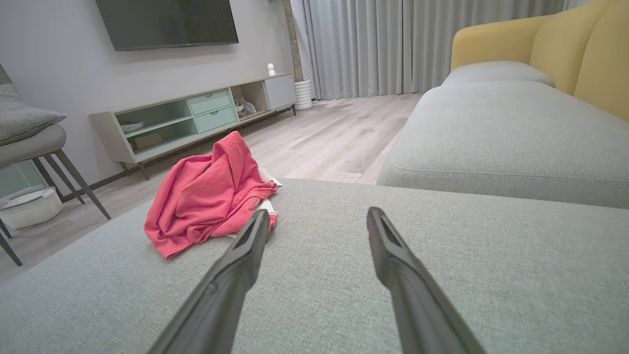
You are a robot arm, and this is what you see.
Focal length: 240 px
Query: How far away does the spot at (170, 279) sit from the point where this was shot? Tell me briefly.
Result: In this image, the depth of the spot at (170, 279) is roughly 0.26 metres.
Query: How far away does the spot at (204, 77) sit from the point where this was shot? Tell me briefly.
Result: In this image, the depth of the spot at (204, 77) is roughly 2.31 metres.
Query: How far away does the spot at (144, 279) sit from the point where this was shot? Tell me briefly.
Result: In this image, the depth of the spot at (144, 279) is roughly 0.27 metres.
